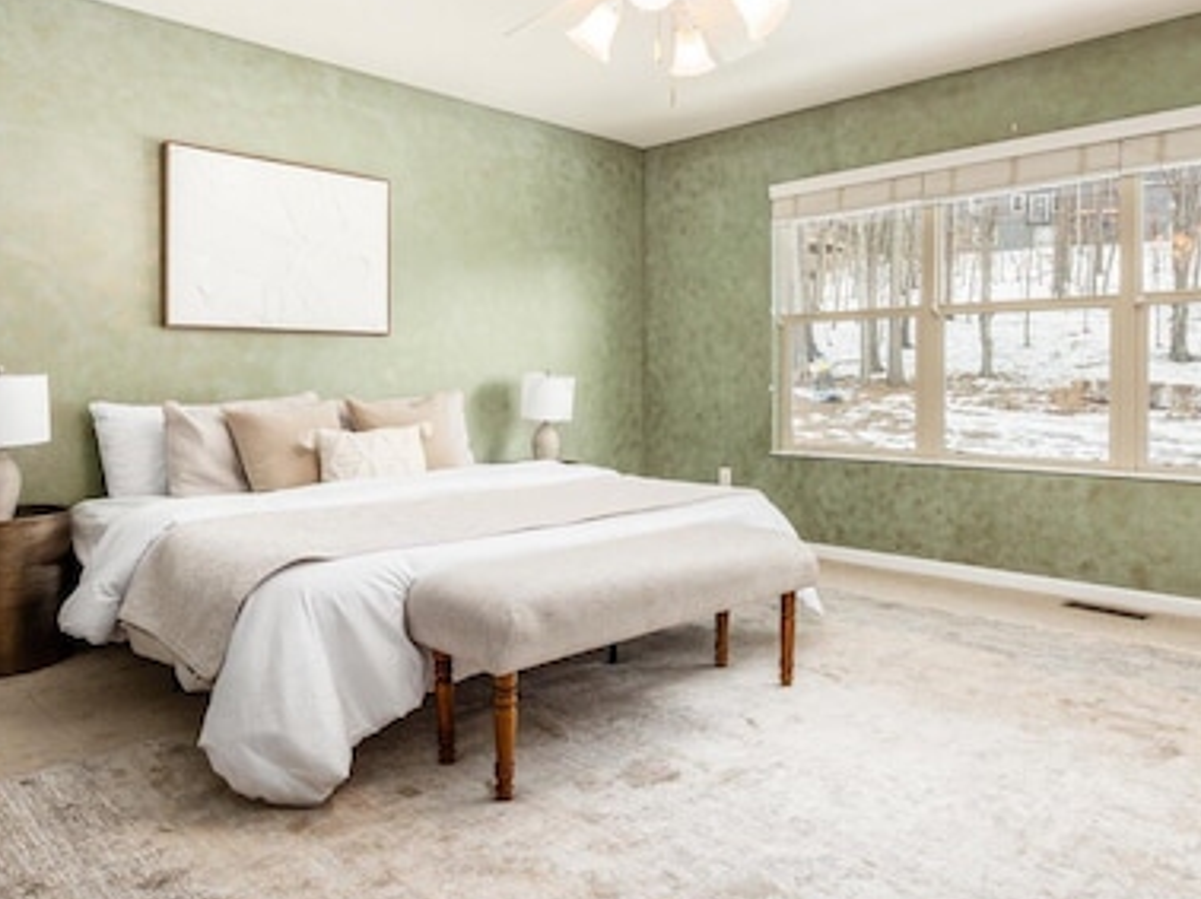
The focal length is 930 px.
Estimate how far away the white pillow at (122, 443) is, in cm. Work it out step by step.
Opposite edges: (126, 402), (126, 498)
Real size ≈ 37.4 cm
Apparent size = 498 - 402 = 96 px
Depth = focal length × real size / apparent size = 930 × 37.4 / 96 = 362.3 cm
